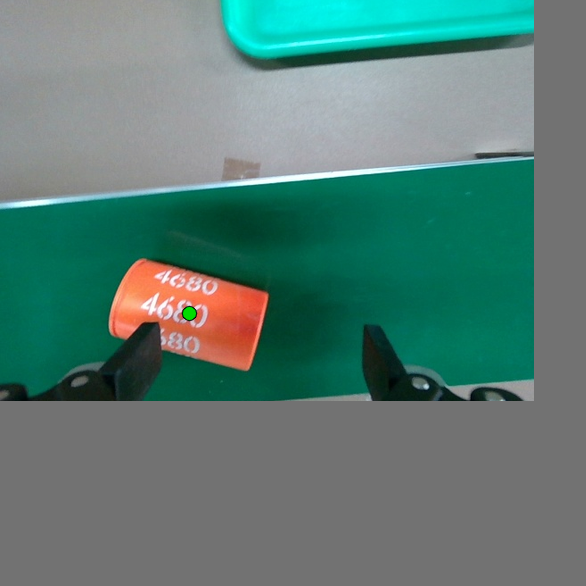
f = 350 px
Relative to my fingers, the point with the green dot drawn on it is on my left.
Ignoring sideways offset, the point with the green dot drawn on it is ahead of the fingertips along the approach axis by 28 mm.
